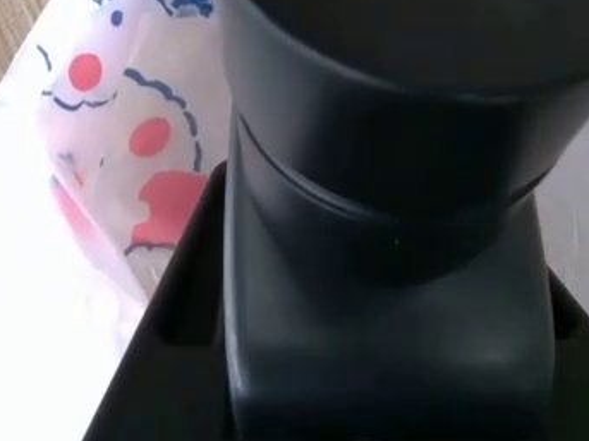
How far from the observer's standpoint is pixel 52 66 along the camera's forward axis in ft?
0.551

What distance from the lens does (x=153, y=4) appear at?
0.188 metres

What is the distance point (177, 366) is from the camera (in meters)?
0.079

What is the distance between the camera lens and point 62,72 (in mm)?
169

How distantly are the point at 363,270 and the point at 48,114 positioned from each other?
13.9 centimetres

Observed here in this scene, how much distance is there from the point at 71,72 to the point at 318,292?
13.6 cm

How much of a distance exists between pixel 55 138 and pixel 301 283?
134 mm

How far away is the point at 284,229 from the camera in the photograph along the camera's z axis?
6.5 centimetres

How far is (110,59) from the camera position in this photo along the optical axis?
0.178 meters

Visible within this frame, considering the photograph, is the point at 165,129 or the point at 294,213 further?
the point at 165,129

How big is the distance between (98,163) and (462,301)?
171 mm

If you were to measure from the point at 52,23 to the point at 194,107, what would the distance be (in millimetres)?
61

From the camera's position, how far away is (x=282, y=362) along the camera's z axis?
0.066 metres

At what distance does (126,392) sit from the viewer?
7.6cm

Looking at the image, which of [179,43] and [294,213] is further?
[179,43]

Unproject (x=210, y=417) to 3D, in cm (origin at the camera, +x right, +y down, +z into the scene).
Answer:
(-1.1, 2.5, 7.3)

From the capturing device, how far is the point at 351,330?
6.7 centimetres

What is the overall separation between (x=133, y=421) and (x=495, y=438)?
0.045m

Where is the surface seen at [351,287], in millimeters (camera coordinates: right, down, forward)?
(7, 8, 68)

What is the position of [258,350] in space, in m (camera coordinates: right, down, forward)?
(-0.004, 0.015, 0.066)
